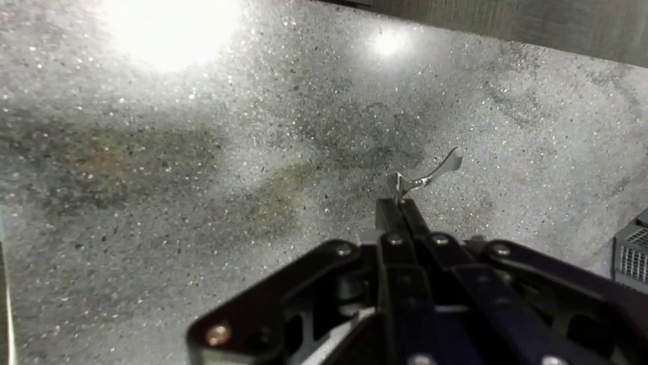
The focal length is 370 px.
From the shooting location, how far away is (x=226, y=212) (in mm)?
305

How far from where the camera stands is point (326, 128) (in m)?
0.32

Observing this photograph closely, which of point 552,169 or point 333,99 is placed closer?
point 333,99

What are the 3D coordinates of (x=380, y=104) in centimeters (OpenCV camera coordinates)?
(5.0, -7.2, 34.0)

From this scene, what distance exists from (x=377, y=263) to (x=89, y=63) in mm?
233

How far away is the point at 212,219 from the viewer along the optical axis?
302mm

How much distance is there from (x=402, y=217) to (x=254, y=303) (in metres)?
0.07

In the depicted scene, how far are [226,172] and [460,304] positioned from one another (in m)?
0.23

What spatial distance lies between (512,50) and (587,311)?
36.7 cm

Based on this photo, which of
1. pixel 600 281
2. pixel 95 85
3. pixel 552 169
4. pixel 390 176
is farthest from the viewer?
pixel 552 169

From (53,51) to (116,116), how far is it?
5.0cm

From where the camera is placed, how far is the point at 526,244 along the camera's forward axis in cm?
49.7

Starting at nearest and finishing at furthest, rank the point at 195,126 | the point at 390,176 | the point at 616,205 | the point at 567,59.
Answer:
1. the point at 195,126
2. the point at 390,176
3. the point at 567,59
4. the point at 616,205

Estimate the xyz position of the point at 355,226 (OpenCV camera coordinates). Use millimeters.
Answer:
(28, 43, 365)

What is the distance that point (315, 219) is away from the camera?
13.53 inches

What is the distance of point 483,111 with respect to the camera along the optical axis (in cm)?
39.9

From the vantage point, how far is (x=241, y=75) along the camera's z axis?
28.1 centimetres

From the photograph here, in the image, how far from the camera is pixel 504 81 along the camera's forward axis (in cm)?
40.1

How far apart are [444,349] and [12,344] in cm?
32.3

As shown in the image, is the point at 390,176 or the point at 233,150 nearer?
the point at 233,150

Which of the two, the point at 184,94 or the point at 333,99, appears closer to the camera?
the point at 184,94

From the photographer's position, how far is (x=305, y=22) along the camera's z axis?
29.1 cm

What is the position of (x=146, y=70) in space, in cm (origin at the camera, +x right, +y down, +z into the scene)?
(-12.3, -7.7, 25.4)
